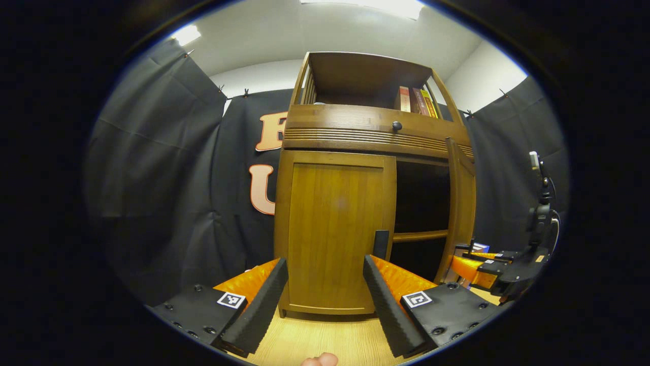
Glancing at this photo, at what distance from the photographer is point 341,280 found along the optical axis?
0.346 m

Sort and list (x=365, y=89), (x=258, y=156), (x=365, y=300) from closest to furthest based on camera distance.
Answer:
(x=365, y=300) → (x=365, y=89) → (x=258, y=156)

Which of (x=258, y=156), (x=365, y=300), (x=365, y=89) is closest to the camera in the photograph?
(x=365, y=300)

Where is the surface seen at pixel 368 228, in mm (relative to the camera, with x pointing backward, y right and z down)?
(-357, 105, 113)

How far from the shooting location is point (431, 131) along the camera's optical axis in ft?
1.208

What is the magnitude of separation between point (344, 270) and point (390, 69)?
0.939 meters

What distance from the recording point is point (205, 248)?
27.18 inches

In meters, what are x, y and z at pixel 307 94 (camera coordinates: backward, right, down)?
(-0.596, -0.068, -0.446)

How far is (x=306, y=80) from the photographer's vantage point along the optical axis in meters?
0.561

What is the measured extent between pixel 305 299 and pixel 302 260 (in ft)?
0.507

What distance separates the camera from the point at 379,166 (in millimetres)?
368

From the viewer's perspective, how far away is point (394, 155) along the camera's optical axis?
37.6cm

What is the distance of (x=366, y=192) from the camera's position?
365mm

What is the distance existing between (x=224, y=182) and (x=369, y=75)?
1.070 metres

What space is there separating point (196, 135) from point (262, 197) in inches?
23.19

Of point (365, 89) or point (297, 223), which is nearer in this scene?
point (297, 223)

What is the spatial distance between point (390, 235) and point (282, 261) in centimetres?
29.6

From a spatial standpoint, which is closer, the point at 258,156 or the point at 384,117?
the point at 384,117

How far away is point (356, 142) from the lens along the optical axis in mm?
379

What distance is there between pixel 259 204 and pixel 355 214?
68.7 cm

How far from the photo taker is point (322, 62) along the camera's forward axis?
559 millimetres

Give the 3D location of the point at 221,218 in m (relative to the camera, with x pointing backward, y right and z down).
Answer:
(-0.840, -0.632, 0.232)
